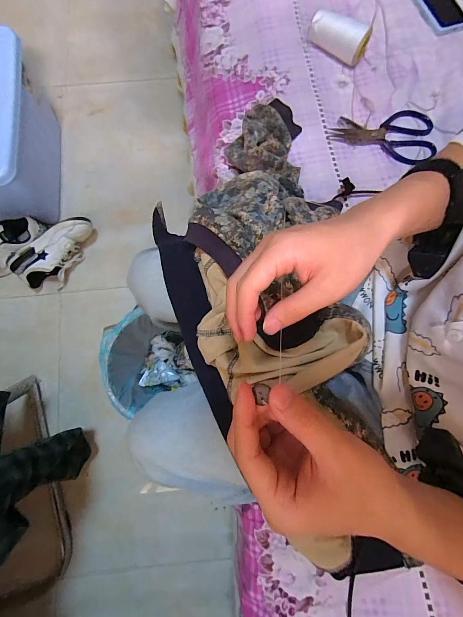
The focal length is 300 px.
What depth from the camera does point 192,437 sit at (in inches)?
14.63

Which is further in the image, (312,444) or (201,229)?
(201,229)

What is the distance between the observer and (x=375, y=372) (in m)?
0.35

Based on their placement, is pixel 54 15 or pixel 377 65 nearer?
pixel 377 65

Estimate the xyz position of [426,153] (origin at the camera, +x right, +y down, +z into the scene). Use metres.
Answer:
(0.356, -0.284, 0.552)

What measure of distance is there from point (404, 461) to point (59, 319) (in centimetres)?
94.1

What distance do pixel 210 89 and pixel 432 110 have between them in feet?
1.42

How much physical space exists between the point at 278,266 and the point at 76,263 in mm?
909

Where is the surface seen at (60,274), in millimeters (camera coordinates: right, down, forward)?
(-512, -101, 891)

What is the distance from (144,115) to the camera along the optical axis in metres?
1.07

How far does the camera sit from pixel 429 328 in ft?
0.96

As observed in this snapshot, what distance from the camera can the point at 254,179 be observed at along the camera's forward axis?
45.3 cm

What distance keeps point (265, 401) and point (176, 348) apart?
0.68 meters

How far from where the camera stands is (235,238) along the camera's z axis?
364 mm

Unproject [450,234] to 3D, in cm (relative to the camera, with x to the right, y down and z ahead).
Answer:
(21.6, -7.3, 29.7)

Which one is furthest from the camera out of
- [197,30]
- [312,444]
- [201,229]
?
[197,30]

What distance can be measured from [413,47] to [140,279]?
0.71 meters

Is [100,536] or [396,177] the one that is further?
[100,536]

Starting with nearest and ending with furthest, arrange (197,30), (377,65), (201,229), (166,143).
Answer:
(201,229)
(377,65)
(197,30)
(166,143)

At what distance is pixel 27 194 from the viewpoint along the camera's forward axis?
81.7 centimetres

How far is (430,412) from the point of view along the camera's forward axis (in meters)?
0.32

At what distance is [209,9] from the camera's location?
2.101ft

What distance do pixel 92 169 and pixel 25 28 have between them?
61.4 cm
